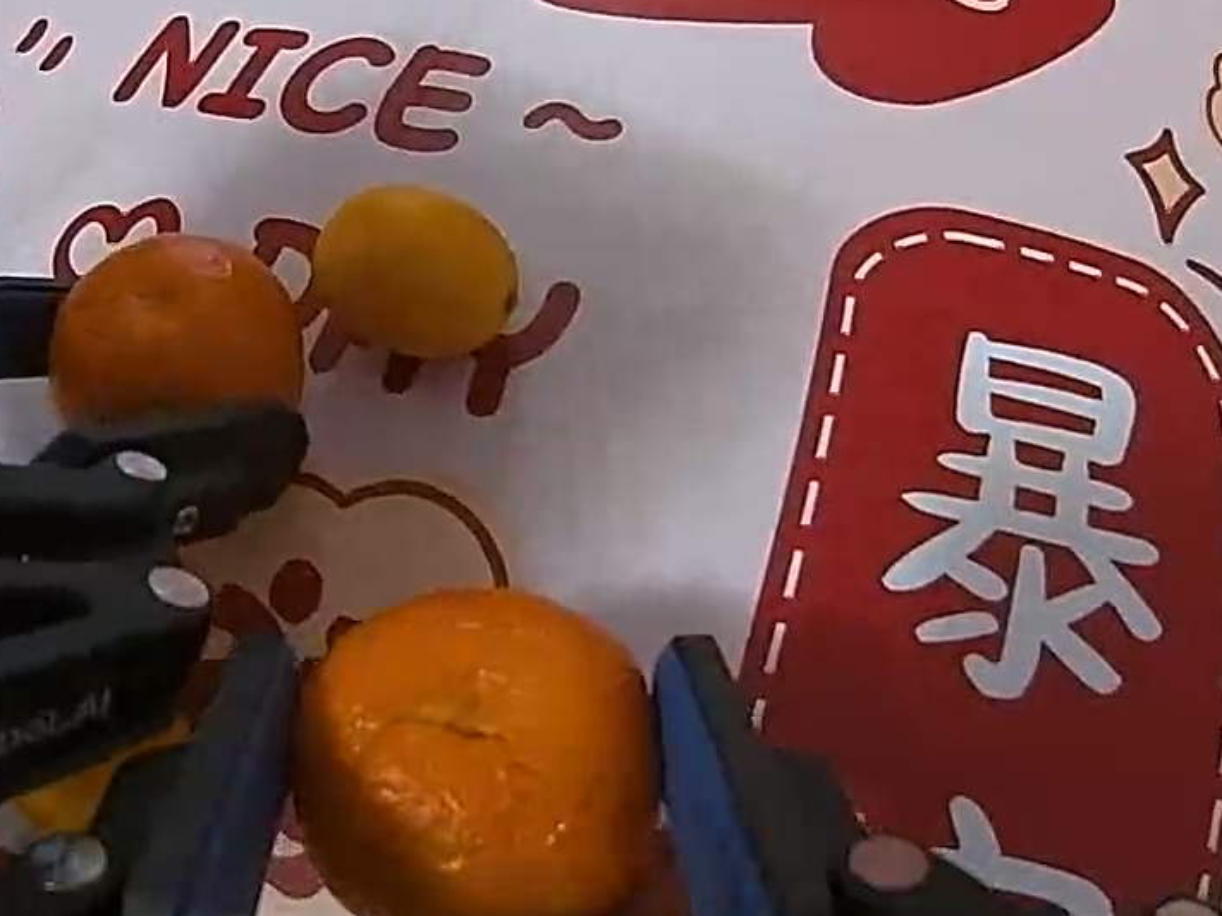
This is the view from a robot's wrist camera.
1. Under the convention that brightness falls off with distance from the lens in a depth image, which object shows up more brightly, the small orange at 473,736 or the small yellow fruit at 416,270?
the small orange
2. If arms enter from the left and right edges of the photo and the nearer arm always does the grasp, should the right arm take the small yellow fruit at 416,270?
no
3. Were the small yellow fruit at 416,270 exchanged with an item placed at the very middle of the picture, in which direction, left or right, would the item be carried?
left
